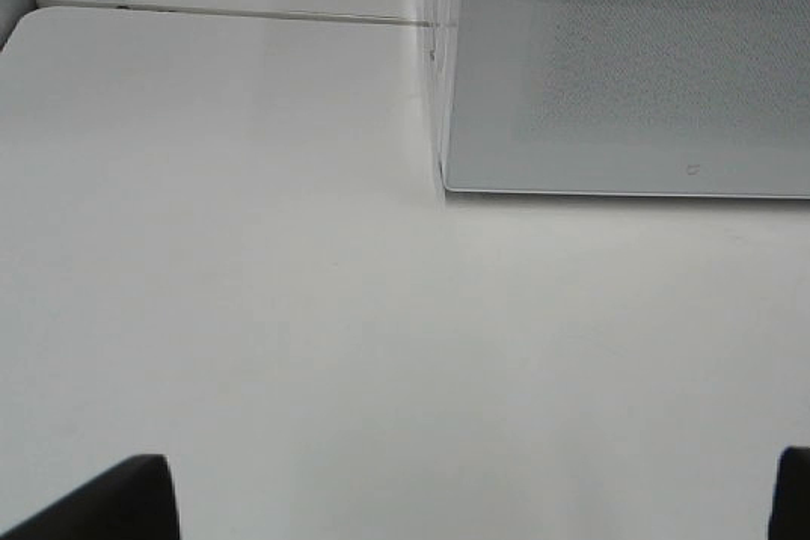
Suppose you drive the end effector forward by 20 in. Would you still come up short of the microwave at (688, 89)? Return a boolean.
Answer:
False
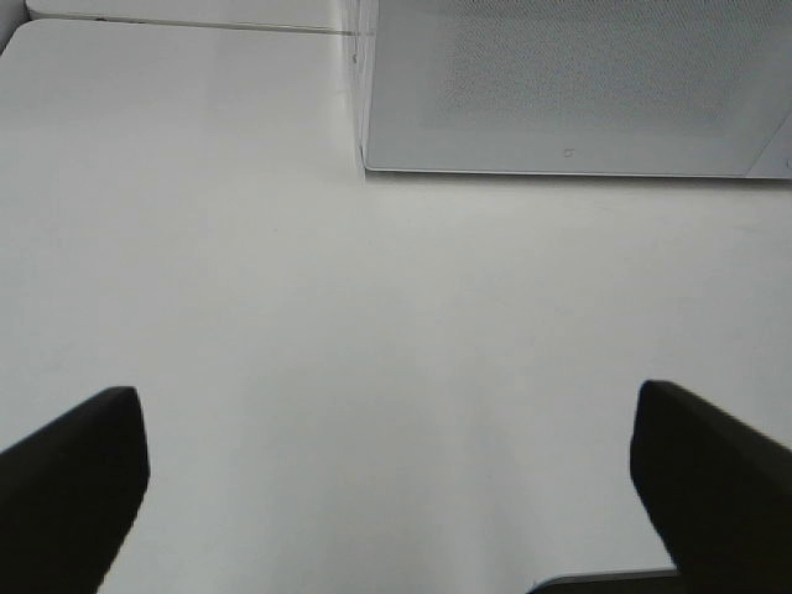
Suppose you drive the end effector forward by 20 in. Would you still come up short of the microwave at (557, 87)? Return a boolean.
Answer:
False
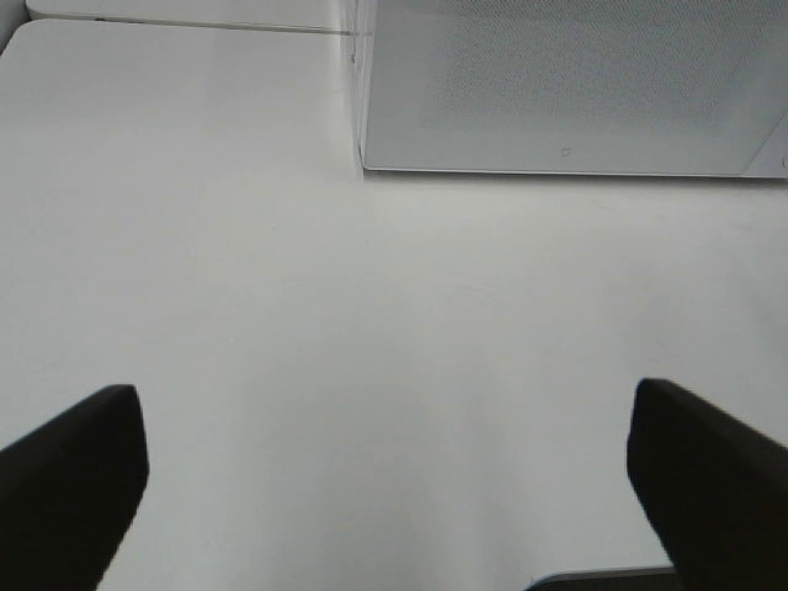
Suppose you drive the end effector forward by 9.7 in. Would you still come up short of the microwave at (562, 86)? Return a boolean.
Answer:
True
